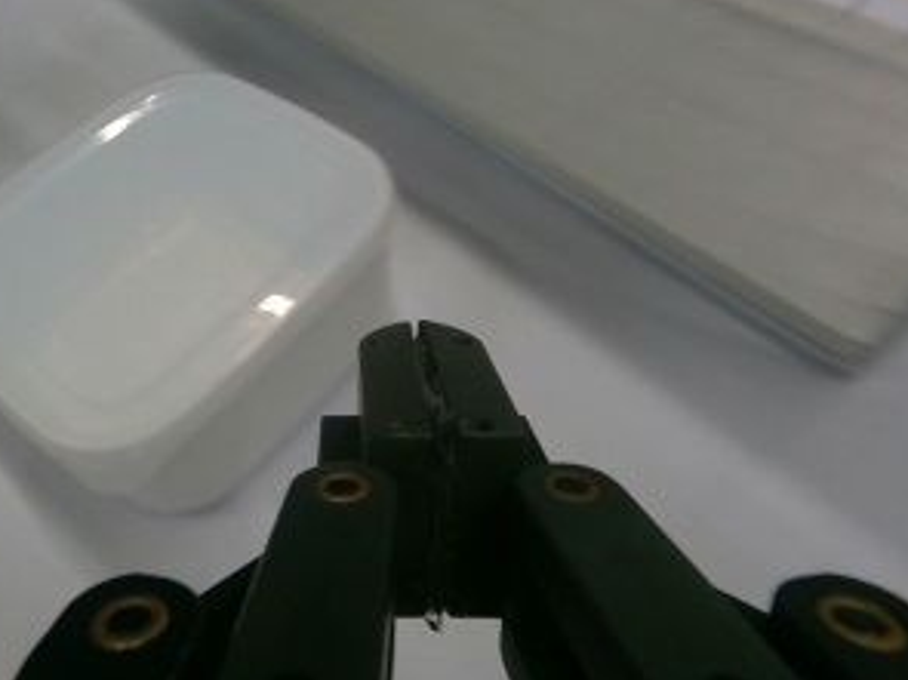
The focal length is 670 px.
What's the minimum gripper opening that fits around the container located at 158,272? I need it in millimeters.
123 millimetres

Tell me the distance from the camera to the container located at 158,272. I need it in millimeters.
187 millimetres

